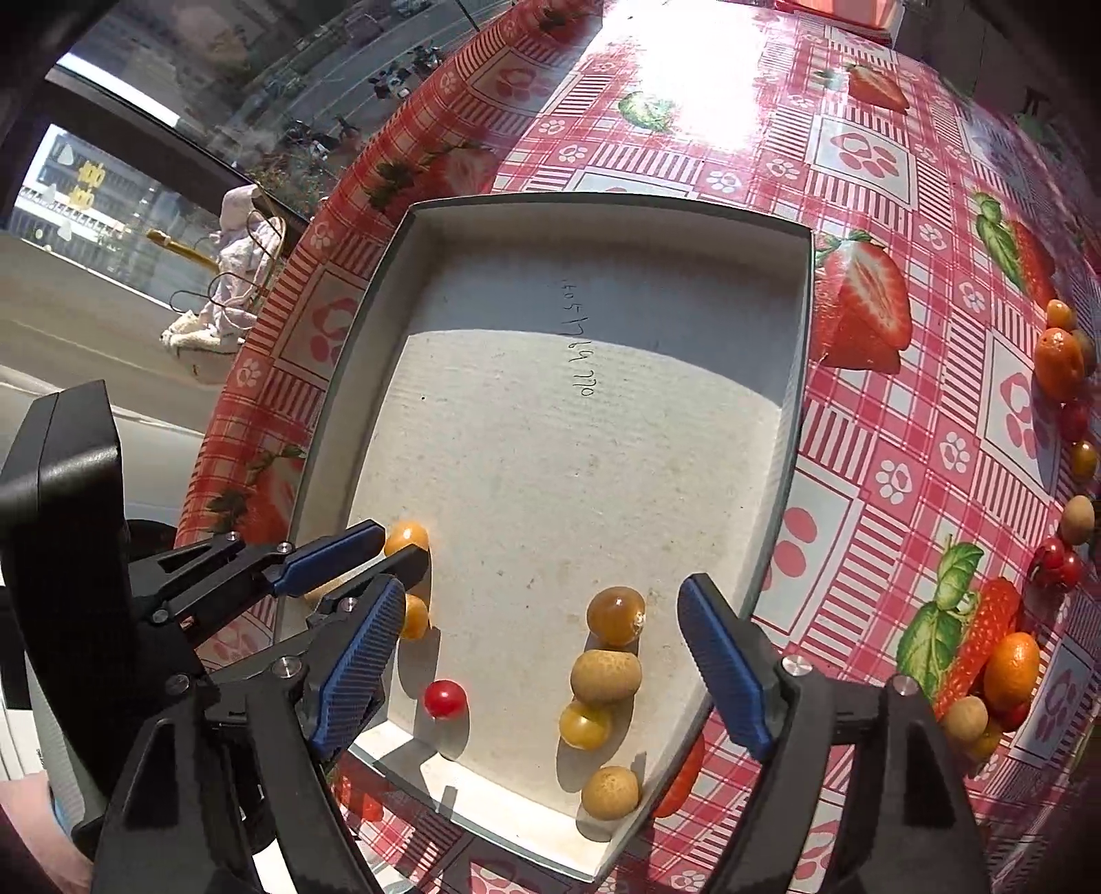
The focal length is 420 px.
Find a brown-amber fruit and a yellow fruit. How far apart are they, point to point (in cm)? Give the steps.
Brown-amber fruit: pixel (615, 613), depth ≈ 14.7 cm
Yellow fruit: pixel (585, 723), depth ≈ 14.5 cm
Difference across the image ≈ 4.8 cm
Depth difference = 14.7 - 14.5 = 0.2 cm
Straight-line distance = √(difference across the image² + depth difference²) = √(4.8² + 0.2²) = 4.8 cm
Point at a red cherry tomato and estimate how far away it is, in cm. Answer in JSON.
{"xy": [444, 697], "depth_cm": 17.0}
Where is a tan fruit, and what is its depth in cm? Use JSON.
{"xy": [606, 677], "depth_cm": 14.0}
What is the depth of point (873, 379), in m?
0.141
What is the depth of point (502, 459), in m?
0.191
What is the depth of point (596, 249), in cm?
18.8
